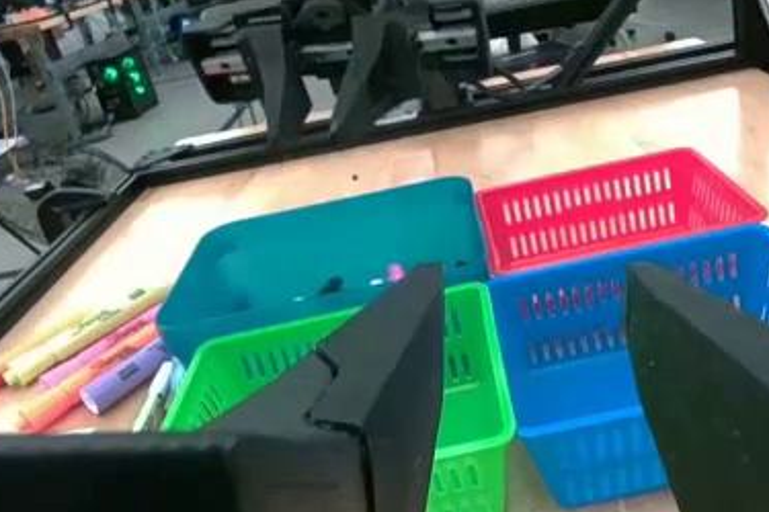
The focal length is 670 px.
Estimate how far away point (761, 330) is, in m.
0.078
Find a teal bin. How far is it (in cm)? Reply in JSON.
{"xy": [290, 265], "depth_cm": 46.2}
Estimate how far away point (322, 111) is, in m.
0.852
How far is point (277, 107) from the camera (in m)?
0.360
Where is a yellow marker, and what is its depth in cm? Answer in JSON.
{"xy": [117, 314], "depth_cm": 46.5}
